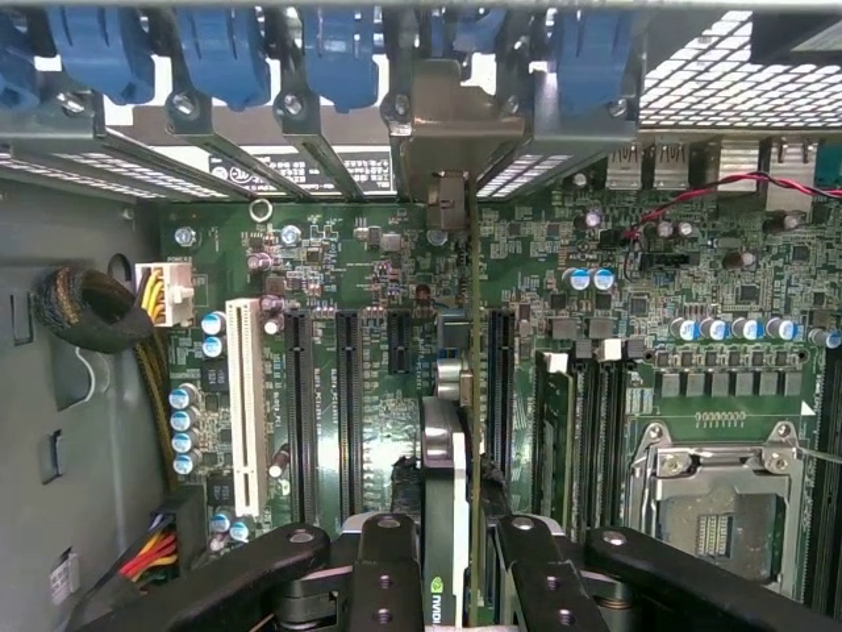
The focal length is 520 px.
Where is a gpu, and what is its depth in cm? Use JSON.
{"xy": [446, 436], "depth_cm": 14.1}
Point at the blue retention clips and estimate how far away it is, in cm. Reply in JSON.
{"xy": [225, 52], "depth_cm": 8.2}
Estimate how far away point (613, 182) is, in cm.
19.1
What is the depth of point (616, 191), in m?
0.204
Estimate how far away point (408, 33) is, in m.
0.088
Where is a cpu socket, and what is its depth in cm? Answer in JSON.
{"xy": [709, 507], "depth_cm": 22.1}
